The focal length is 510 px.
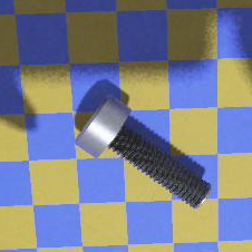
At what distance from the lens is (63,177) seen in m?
0.21

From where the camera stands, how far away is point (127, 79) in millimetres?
197

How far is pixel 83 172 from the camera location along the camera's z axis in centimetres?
20.6

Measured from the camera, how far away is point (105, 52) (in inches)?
7.71

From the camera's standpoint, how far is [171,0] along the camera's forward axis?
191 millimetres

